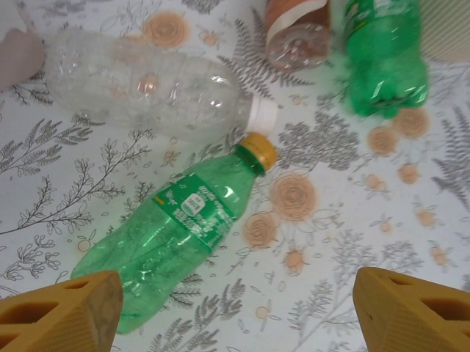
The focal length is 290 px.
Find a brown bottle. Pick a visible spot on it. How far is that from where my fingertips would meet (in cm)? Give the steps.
Where the fingertips would meet: pixel (237, 283), depth ≈ 9.3 cm
Brown bottle: pixel (297, 23), depth ≈ 21.8 cm
Forward = object depth − fingertip depth = 21.8 − 9.3 = 12.5 cm
Right of the fingertips ≈ 4.8 cm
Down from the fingertips ≈ -15.1 cm
Distance = √(forward² + right² + down²) = √(12.5² + 4.8² + (-15.1)²) = 20.2 cm
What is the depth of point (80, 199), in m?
0.229
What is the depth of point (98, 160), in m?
0.237
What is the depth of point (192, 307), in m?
0.224
